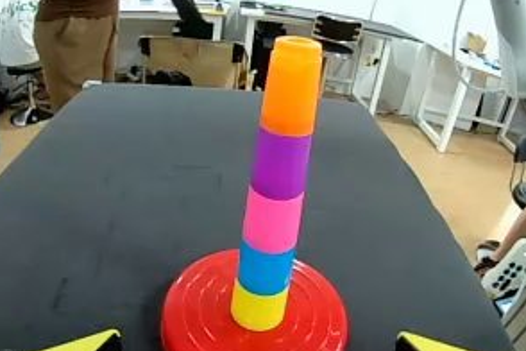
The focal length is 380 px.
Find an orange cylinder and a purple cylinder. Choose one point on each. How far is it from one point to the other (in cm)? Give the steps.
Orange cylinder: at (297, 58), depth ≈ 20.3 cm
Purple cylinder: at (281, 154), depth ≈ 22.8 cm
Offset across the image ≈ 5.4 cm
Depth offset = 22.8 - 20.3 = 2.5 cm
Straight-line distance = √(offset across the image² + depth offset²) = √(5.4² + 2.5²) = 6.0 cm
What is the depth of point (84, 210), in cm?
44.8
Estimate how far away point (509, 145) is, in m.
2.78
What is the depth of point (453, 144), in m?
2.64
